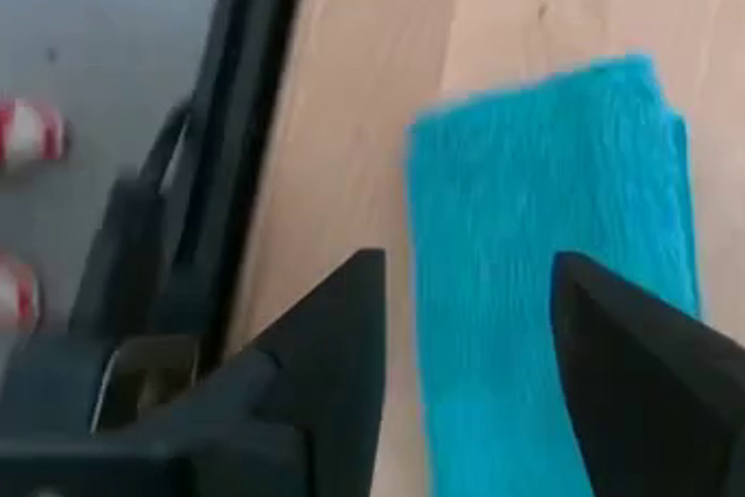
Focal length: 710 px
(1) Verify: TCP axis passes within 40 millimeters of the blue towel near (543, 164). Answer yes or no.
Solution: Yes.
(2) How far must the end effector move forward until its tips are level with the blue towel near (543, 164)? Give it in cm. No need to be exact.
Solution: 7 centimeters ahead.
